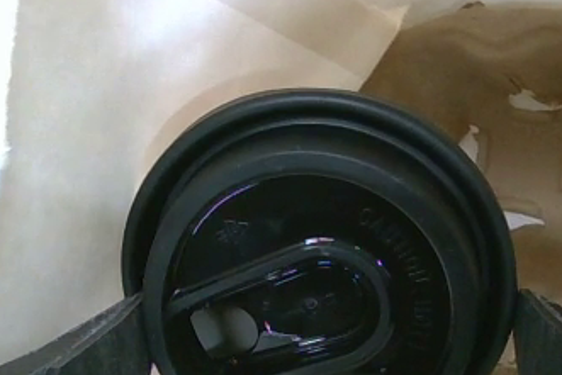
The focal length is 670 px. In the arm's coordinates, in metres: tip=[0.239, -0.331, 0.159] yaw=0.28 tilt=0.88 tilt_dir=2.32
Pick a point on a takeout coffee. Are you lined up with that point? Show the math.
Takeout coffee: pixel (299, 228)
Where the gripper would land if lowered straight down: (333, 311)
Error right in the picture ≈ -0.003 m
Error up in the picture ≈ 0.020 m
Picture right, in the arm's axes = (cos(yaw), sin(yaw)) = (cos(0.28), sin(0.28)) = (0.961, 0.276)
Picture up, in the arm's axes = (-sin(yaw), cos(yaw)) = (-0.276, 0.961)
Move = error right * picture right + error up * picture up = -0.003 * (0.961, 0.276) + 0.020 * (-0.276, 0.961) = (-0.008, 0.018) m
New position = tip + move = (0.239, -0.331) + (-0.008, 0.018) = (0.231, -0.313) m
Distance to move = sqrt((-0.008)^2 + 0.018^2) = 0.01970 m
Lined up (within 0.02 m)? 0.01970 < 0.02, so yes
